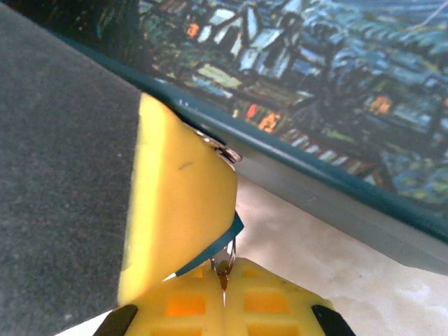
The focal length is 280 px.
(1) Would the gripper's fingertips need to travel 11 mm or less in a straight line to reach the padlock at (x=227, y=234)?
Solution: No
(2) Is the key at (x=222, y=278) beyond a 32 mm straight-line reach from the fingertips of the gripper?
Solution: No
